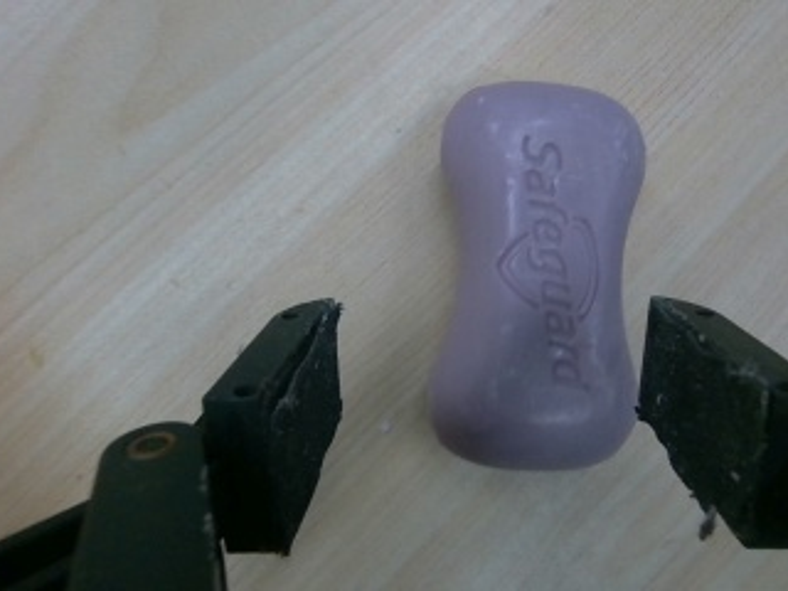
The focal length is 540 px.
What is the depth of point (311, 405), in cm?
8.4
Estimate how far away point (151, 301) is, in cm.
13.7
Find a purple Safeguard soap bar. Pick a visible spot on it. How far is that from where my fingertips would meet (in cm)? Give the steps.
Where the fingertips would meet: pixel (499, 326), depth ≈ 11.2 cm
Purple Safeguard soap bar: pixel (542, 153), depth ≈ 12.2 cm
Ahead = object depth - fingertip depth = 12.2 - 11.2 = 1.0 cm
Right of the fingertips ≈ 1.1 cm
Down from the fingertips ≈ -3.9 cm
Straight-line distance = √(ahead² + right² + down²) = √(1.0² + 1.1² + (-3.9)²) = 4.2 cm
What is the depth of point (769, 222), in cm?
15.9
